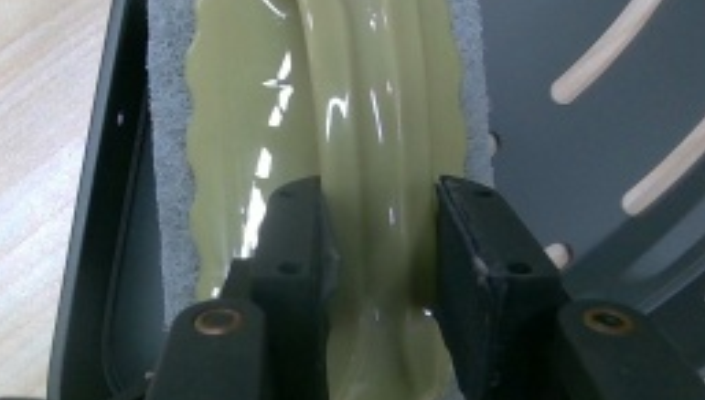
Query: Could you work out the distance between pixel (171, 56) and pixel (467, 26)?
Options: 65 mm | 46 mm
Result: 65 mm
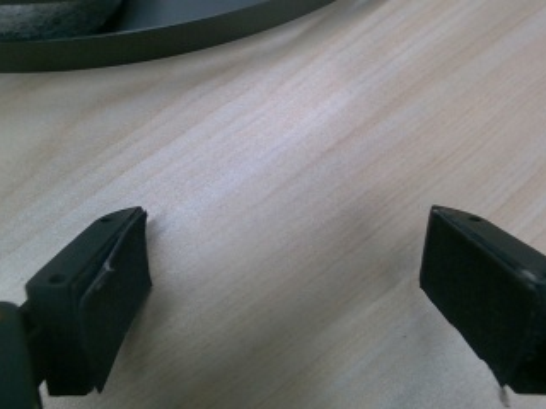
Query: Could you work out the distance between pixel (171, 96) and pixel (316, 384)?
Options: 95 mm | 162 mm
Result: 95 mm
